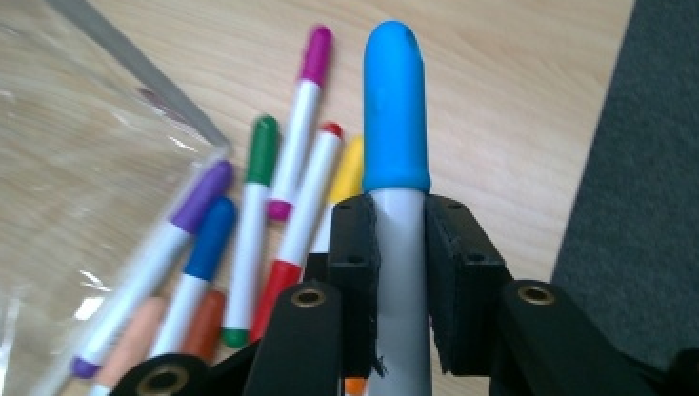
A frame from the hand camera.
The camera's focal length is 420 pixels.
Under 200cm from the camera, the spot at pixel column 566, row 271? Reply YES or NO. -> YES
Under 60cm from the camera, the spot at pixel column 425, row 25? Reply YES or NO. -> YES
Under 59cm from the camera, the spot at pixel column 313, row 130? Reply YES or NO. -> YES
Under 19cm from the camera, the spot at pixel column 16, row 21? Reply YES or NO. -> NO
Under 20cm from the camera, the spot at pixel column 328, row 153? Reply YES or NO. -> NO
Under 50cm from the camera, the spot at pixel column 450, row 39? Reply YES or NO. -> YES
